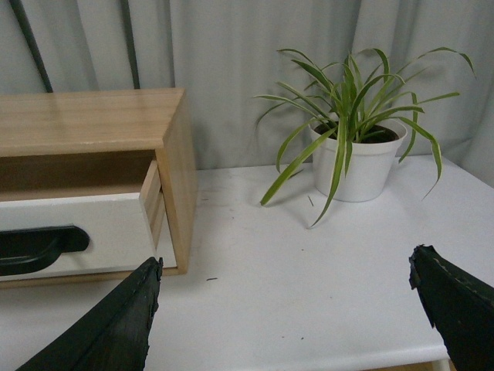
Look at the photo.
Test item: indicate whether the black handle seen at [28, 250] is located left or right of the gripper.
Going by the photo, left.
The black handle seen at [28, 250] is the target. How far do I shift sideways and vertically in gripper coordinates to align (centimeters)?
You'd move 18.9 cm to the left and 10.0 cm down.
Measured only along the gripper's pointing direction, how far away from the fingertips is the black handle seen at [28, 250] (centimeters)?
11.5 cm.
